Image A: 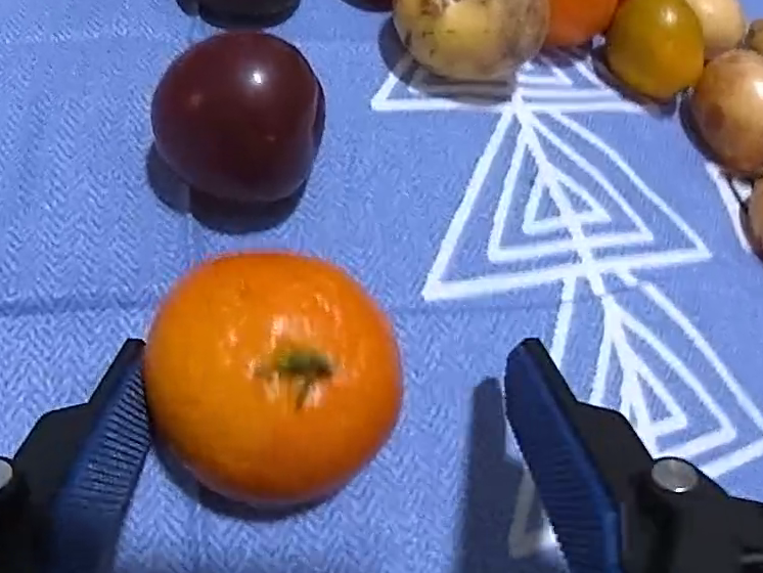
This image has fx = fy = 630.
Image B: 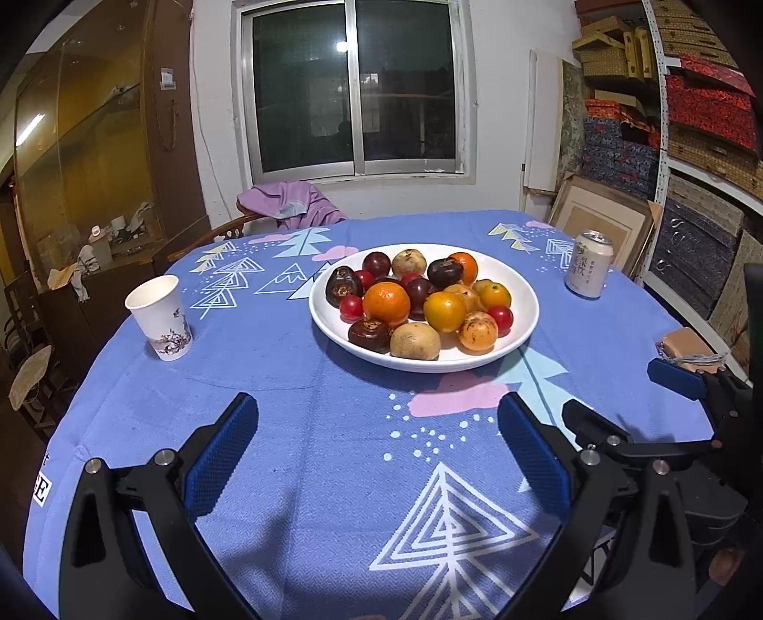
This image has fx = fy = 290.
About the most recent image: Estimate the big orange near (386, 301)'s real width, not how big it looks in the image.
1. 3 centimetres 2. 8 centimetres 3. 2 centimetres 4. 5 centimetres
4

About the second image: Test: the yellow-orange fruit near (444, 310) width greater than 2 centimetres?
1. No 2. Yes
2

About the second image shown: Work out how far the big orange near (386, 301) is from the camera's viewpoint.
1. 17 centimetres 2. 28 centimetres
2

